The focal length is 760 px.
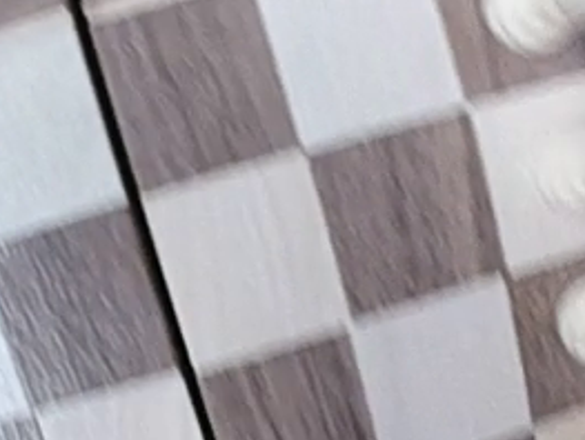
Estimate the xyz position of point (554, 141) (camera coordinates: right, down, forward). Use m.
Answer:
(0.047, -0.015, 0.130)

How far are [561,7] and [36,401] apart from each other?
0.108 m

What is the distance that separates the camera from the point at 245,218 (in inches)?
4.93

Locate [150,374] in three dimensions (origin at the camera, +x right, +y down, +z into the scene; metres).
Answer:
(-0.024, 0.026, 0.126)

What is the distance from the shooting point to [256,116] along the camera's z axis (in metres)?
0.124

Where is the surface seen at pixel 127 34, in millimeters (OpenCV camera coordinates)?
(-27, -31, 120)

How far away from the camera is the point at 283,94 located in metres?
0.124

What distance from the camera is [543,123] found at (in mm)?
131

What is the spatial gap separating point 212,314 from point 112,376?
0.067 feet

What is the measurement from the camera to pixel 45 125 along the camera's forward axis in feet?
0.394

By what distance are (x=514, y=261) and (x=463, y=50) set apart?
38 mm

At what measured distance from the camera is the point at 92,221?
0.122 m

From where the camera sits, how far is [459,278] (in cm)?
13.1

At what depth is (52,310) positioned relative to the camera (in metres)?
0.123

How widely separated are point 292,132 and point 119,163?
29 millimetres

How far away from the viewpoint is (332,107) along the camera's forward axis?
0.412 feet

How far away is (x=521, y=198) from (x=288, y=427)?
0.058 meters

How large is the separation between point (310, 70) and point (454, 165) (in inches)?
1.17
